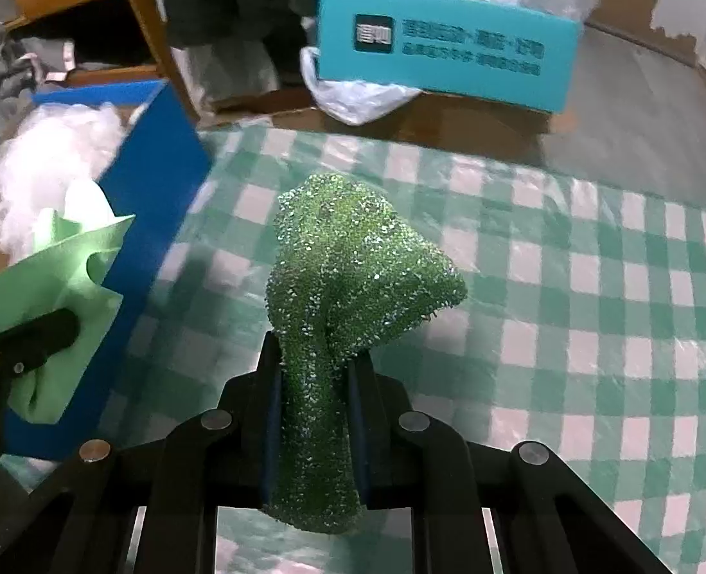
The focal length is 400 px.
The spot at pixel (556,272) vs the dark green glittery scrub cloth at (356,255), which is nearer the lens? The dark green glittery scrub cloth at (356,255).
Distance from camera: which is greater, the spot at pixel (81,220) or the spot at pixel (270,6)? The spot at pixel (270,6).
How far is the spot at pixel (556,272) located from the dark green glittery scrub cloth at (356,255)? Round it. Approximately 26 centimeters.
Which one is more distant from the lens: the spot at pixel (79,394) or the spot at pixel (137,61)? The spot at pixel (137,61).
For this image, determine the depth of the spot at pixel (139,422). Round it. Approximately 25 centimeters.
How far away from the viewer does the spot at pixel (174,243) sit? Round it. Approximately 32 centimeters.
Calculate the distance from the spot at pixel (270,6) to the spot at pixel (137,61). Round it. Approximately 57 centimeters.
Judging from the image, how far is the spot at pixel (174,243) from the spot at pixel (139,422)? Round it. Approximately 16 centimeters.
